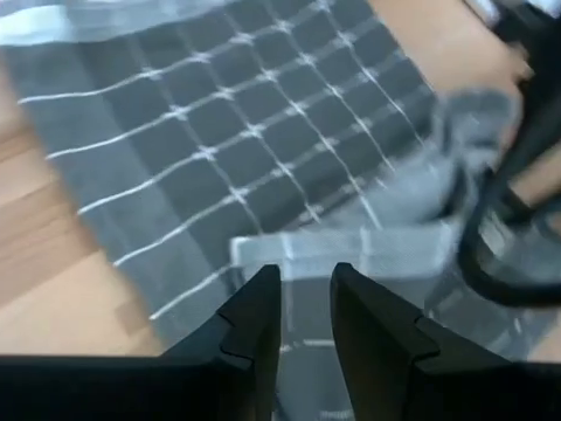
Prompt: What depth would a depth sensor at the camera report for the spot at (186, 139)?
Options: 1127 mm | 232 mm | 393 mm | 665 mm
Response: 232 mm

Prompt: how far is it the spot at (404, 240) to the spot at (339, 151)
Options: 35 mm | 76 mm
Response: 76 mm

Prompt: Going by depth from the camera, is the spot at (1, 273) the nearer one relative to the spot at (404, 240)?
Options: No | Yes
Response: Yes

Prompt: What's the distance to the spot at (326, 81) from the camera position?
Options: 439 mm | 288 mm
Response: 288 mm

Prompt: What distance separates the spot at (373, 20) from the spot at (380, 246)?
Options: 199 mm | 104 mm
Response: 199 mm

